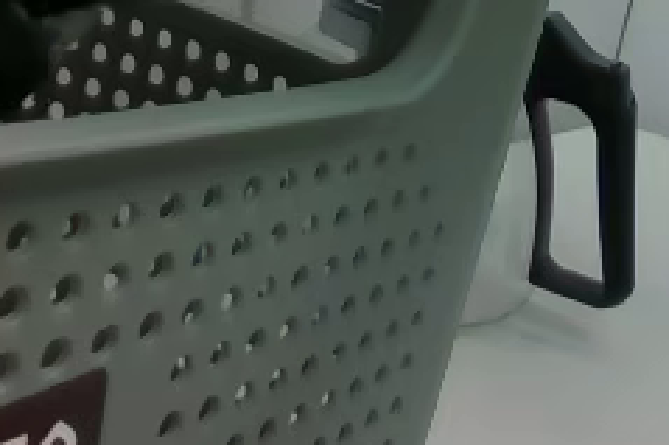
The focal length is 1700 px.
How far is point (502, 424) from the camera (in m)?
0.565
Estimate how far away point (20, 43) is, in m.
0.391
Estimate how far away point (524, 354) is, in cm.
63.0
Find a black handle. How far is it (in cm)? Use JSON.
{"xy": [572, 71], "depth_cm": 61.5}
